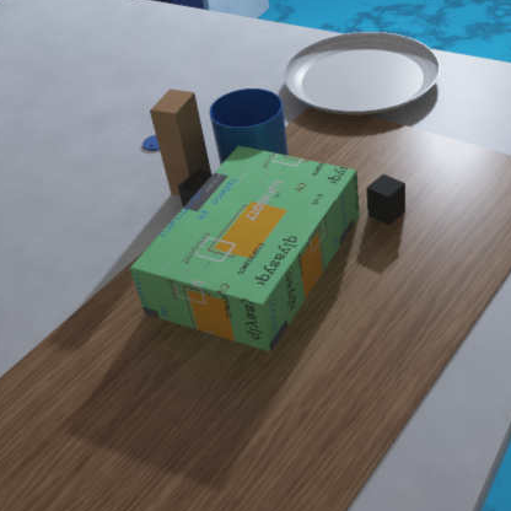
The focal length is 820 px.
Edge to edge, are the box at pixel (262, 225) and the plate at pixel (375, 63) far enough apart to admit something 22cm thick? No
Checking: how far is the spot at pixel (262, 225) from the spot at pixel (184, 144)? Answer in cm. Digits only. 15
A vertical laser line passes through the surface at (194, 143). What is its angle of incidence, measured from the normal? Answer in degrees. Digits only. 90
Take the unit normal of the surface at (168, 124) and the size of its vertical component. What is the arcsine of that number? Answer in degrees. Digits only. 0
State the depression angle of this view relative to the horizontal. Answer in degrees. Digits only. 41
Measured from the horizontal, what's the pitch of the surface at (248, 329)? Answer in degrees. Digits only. 90
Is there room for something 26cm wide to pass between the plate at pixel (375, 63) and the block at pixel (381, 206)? No
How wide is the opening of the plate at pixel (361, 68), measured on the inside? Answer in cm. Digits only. 19
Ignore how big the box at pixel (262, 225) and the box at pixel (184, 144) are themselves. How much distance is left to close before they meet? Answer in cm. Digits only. 5
